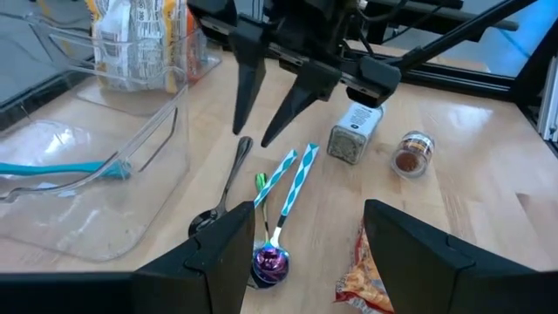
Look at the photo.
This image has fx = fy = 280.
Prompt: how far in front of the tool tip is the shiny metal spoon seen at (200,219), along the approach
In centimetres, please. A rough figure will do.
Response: 13 cm more.

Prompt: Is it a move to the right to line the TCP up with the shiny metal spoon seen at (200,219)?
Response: No.

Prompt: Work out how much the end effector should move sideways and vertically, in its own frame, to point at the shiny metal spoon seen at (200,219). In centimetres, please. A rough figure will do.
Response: Go 9 cm left and 9 cm down.

